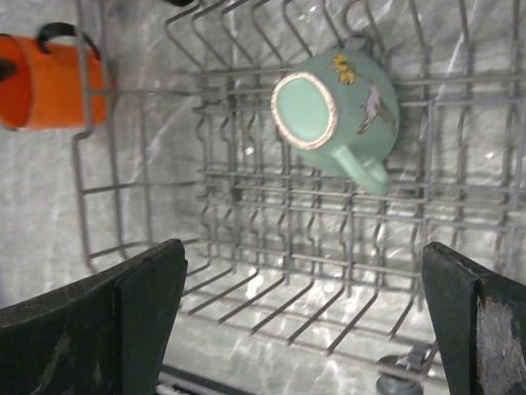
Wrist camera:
Suppose the orange mug and the mint-green cup were aligned directly in front of the lens, one behind the other. Which would hide the other, the orange mug or the mint-green cup?
the mint-green cup
Moving the orange mug only sideways to close the gap with the mint-green cup, does it go right or left?
right
Would a student be correct in claiming the camera is closer to the mint-green cup than to the orange mug?
yes
With zero at the image's left edge, would a horizontal ruler reading at the mint-green cup exceed one at the orange mug?
yes
